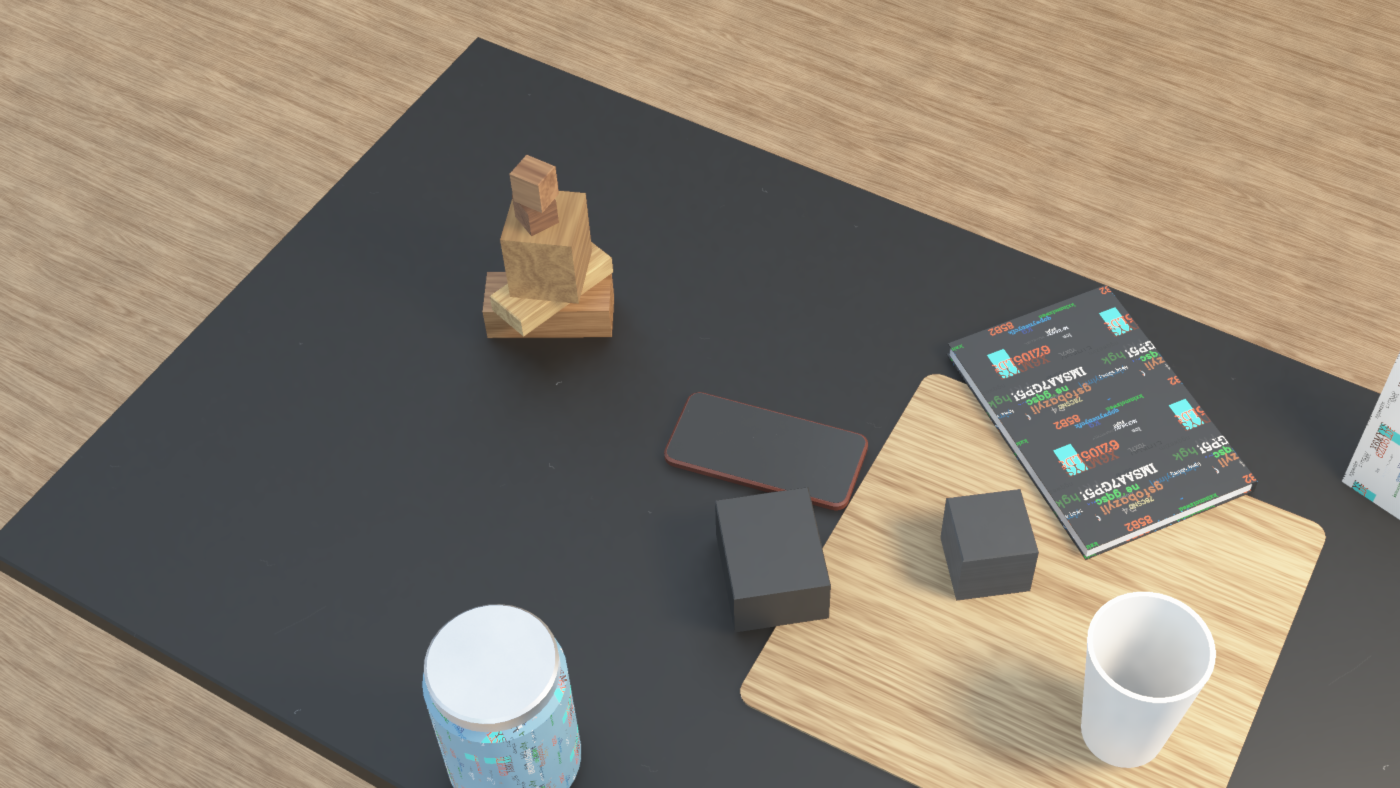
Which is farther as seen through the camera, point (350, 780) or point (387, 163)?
point (350, 780)

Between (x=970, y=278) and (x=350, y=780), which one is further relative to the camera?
(x=350, y=780)

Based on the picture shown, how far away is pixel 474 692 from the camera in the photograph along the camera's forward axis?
3.522 feet

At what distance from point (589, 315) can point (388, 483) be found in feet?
0.659

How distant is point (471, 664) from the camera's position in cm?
108.5

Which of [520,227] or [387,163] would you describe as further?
[387,163]

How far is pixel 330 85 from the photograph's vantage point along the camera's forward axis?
8.380ft

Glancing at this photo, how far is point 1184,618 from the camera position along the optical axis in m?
1.120

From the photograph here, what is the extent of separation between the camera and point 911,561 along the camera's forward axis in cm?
127.3

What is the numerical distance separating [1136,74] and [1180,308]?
0.428 meters

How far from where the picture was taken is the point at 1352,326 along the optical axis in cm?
223.6

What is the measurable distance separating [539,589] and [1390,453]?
600 mm

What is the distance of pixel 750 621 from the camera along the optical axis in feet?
4.043

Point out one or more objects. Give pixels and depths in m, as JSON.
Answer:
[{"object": "jar", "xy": [501, 701], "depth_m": 1.069}]

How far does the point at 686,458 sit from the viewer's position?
1.325 meters

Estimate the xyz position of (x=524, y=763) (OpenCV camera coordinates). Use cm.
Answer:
(-10.8, 22.6, 110.4)

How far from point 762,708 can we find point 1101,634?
0.230 meters

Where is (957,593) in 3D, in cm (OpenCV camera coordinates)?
(17.8, 13.8, 124.3)
